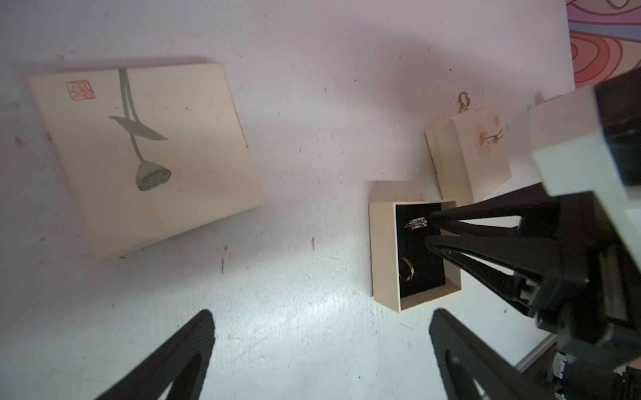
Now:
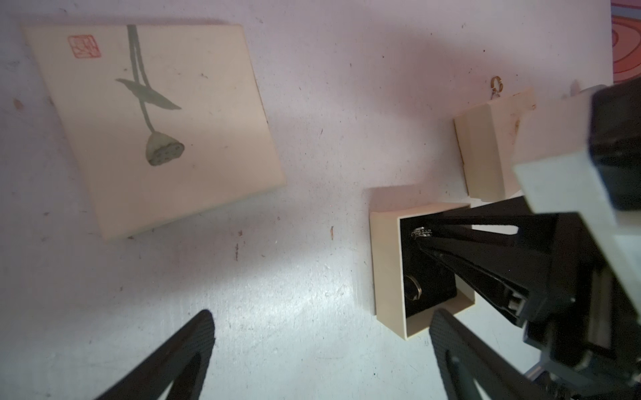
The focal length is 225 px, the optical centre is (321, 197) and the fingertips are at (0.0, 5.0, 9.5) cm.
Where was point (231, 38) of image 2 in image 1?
[212, 75]
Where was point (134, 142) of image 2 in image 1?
[124, 171]
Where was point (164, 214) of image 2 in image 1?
[152, 233]
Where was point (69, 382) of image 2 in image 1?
[63, 395]
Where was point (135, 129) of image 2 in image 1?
[126, 160]
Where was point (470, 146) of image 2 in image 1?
[440, 157]
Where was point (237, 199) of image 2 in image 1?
[221, 217]
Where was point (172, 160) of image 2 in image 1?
[160, 185]
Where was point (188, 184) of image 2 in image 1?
[174, 206]
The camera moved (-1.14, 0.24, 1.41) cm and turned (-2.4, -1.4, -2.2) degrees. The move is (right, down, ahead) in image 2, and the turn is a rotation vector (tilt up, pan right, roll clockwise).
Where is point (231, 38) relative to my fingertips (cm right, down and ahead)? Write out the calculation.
In image 1: (212, 75)
Lens distortion: small
With the camera's turn undone = (212, 75) rotated by (2.4, 1.4, 2.2) degrees = (221, 60)
Shift in y = 60 - 38 = 22 px
Pixels from centre = 60 - 197 = -137 px
Depth = (focal length * move down - pixels from centre * move ahead) / shift = (225 * 0.24 - (-137) * 1.41) / 22 = (54 - (-193.17)) / 22 = 247.17 / 22 = 11.2 cm
Right of the camera ≈ -4.5 cm
Down from the camera ≈ -7.4 cm
Offset = (right, down, depth) - fingertips = (-4.5, -7.4, 11.2) - (0.0, 5.0, 9.5) = (-4.5, -12.4, 1.7) cm
Between the fingers? no
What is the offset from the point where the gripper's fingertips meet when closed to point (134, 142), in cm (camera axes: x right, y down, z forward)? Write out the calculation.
In image 1: (124, 171)
Lens distortion: small, but non-square pixels can throw off triangulation
Depth by eye ≈ 10.2 cm
Right of the camera ≈ -8.5 cm
Down from the camera ≈ -2.3 cm
Offset = (right, down, depth) - fingertips = (-8.5, -2.3, 10.2) - (0.0, 5.0, 9.5) = (-8.5, -7.3, 0.7) cm
Between the fingers? no
